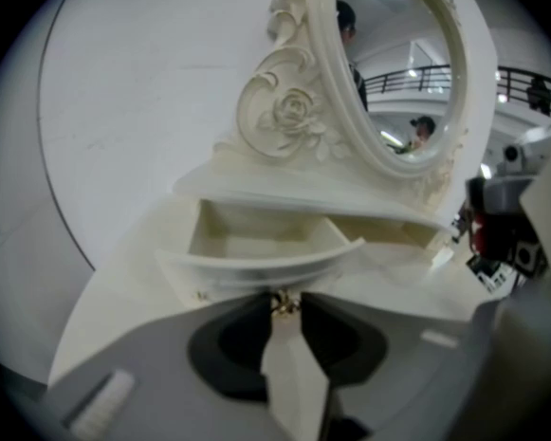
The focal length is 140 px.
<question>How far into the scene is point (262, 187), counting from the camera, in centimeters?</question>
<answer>14.8</answer>
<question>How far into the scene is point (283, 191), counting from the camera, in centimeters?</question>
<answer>14.9</answer>
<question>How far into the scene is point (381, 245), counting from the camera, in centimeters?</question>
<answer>26.6</answer>
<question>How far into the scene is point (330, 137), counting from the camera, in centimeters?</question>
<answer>21.9</answer>
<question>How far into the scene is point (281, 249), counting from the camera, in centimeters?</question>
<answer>18.6</answer>
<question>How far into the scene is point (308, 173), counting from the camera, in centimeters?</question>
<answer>25.3</answer>
